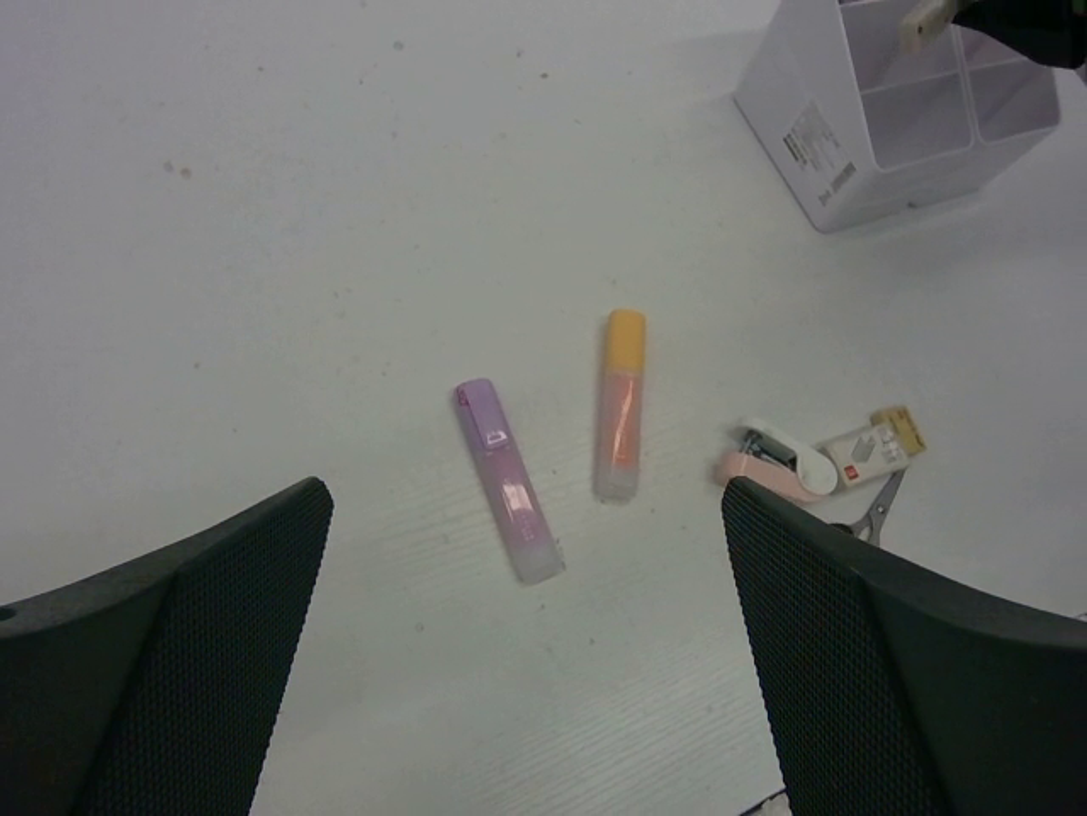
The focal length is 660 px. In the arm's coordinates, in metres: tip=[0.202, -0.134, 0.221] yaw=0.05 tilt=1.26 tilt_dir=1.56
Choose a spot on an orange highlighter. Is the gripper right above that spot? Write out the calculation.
Orange highlighter: at (624, 356)
Going straight down, the gripper lands at: (460, 624)
Gap right in the image ≈ 0.089 m
Gap up in the image ≈ 0.155 m
Image right, in the arm's axes = (cos(yaw), sin(yaw)) = (cos(0.05), sin(0.05)) = (0.999, 0.050)
Image up, in the arm's axes = (-sin(yaw), cos(yaw)) = (-0.050, 0.999)
Move = gap right × image right + gap up × image up = 0.089 × (0.999, 0.050) + 0.155 × (-0.050, 0.999) = (0.081, 0.159) m
New position = tip + move = (0.202, -0.134) + (0.081, 0.159) = (0.283, 0.025) m
Distance to move = √(0.081² + 0.159²) = 0.178 m
Lined up (within 0.02 m)? 0.178 ≥ 0.02, so no
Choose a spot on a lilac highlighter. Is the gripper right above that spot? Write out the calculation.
Lilac highlighter: at (515, 505)
Going straight down, the gripper lands at: (460, 624)
Gap right in the image ≈ 0.026 m
Gap up in the image ≈ 0.061 m
Image right, in the arm's axes = (cos(yaw), sin(yaw)) = (cos(0.05), sin(0.05)) = (0.999, 0.050)
Image up, in the arm's axes = (-sin(yaw), cos(yaw)) = (-0.050, 0.999)
Move = gap right × image right + gap up × image up = 0.026 × (0.999, 0.050) + 0.061 × (-0.050, 0.999) = (0.023, 0.062) m
New position = tip + move = (0.202, -0.134) + (0.023, 0.062) = (0.225, -0.072) m
Distance to move = √(0.023² + 0.062²) = 0.066 m
Lined up (within 0.02 m)? 0.066 ≥ 0.02, so no
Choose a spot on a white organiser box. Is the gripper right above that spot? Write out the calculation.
White organiser box: at (873, 131)
Going straight down, the gripper lands at: (460, 624)
Gap right in the image ≈ 0.260 m
Gap up in the image ≈ 0.317 m
Image right, in the arm's axes = (cos(yaw), sin(yaw)) = (cos(0.05), sin(0.05)) = (0.999, 0.050)
Image up, in the arm's axes = (-sin(yaw), cos(yaw)) = (-0.050, 0.999)
Move = gap right × image right + gap up × image up = 0.260 × (0.999, 0.050) + 0.317 × (-0.050, 0.999) = (0.244, 0.330) m
New position = tip + move = (0.202, -0.134) + (0.244, 0.330) = (0.446, 0.196) m
Distance to move = √(0.244² + 0.330²) = 0.410 m
Lined up (within 0.02 m)? 0.410 ≥ 0.02, so no
